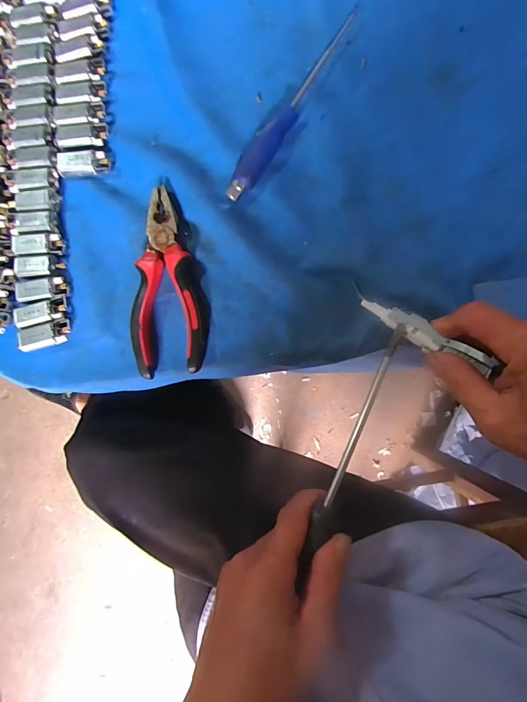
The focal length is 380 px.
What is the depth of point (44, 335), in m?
0.325
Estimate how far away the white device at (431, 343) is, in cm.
28.3
